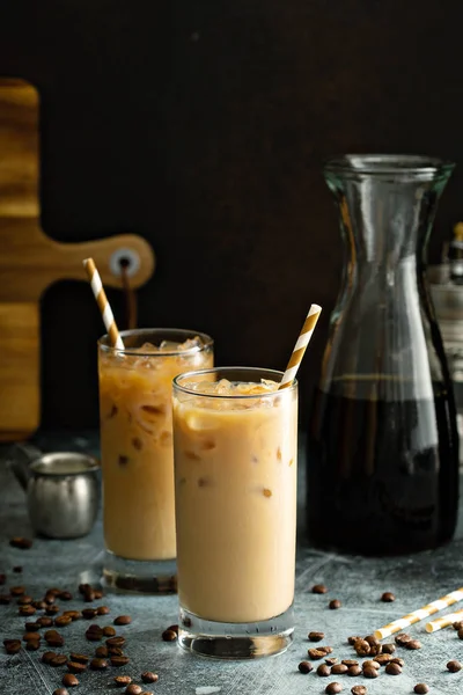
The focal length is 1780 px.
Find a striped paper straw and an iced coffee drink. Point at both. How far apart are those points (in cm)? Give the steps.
Striped paper straw: at (103, 304), depth: about 101.3 cm
Iced coffee drink: at (234, 505), depth: about 94.5 cm
Difference across the image: about 13.2 cm
Depth difference = 101.3 - 94.5 = 6.8 cm
Total distance = sqrt(difference across the image^2 + depth difference^2) = sqrt(13.2^2 + 6.8^2) = 14.8 cm
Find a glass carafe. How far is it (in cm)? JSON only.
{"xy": [384, 371], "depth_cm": 107.8}
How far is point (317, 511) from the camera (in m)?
1.103
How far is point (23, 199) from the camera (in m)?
1.297
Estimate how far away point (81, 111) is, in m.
1.311
